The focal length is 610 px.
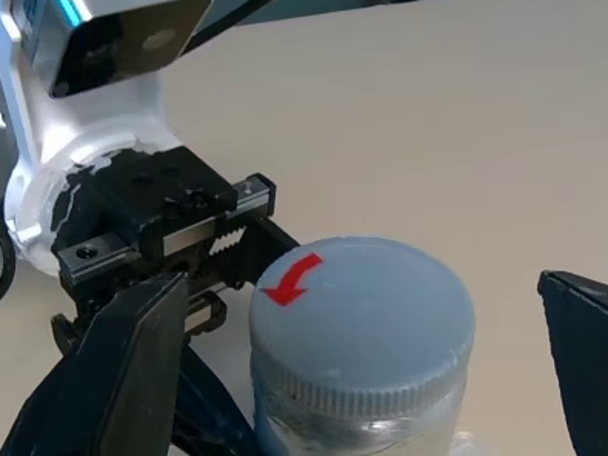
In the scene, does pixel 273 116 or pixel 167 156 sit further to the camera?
pixel 273 116

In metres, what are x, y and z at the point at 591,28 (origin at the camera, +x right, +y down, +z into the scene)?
(0.399, -0.276, 0.842)

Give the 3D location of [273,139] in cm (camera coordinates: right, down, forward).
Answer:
(-3.0, -8.4, 59.1)

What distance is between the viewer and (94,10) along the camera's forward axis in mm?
153

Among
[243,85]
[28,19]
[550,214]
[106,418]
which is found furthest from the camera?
[243,85]

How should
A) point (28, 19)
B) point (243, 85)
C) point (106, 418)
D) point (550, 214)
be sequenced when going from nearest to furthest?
point (106, 418) < point (28, 19) < point (550, 214) < point (243, 85)

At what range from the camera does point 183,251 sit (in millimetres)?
194

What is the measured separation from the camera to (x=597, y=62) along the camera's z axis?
2.445 ft

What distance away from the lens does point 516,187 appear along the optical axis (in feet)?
1.73

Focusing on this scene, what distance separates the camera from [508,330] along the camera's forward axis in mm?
393

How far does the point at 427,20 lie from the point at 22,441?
0.87m

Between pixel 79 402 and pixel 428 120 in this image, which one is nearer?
pixel 79 402

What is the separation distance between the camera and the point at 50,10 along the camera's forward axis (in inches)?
6.09

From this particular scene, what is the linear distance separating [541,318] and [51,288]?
335 millimetres

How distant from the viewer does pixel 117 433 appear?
0.267 ft

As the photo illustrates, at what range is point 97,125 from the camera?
20.8 centimetres

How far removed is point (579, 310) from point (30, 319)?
373mm

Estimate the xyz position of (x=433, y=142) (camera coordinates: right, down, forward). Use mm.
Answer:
(124, -81, 585)

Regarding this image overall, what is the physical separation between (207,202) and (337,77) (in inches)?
21.35

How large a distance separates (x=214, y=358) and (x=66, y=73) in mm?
231

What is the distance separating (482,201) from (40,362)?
35.6 cm

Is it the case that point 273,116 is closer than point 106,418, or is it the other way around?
point 106,418

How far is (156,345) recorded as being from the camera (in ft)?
0.33
